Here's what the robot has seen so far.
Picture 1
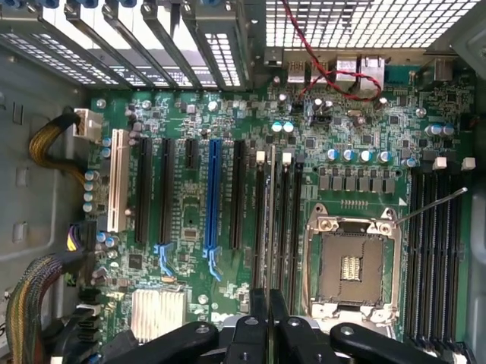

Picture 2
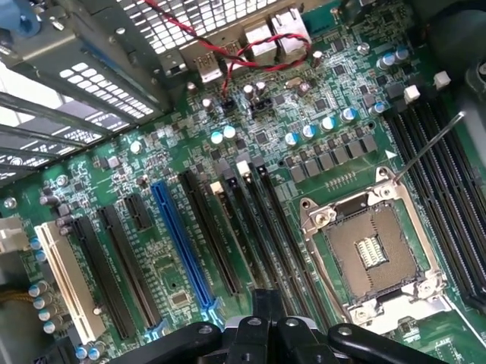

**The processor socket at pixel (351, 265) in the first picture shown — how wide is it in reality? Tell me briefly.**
Probably around 7.9 cm.

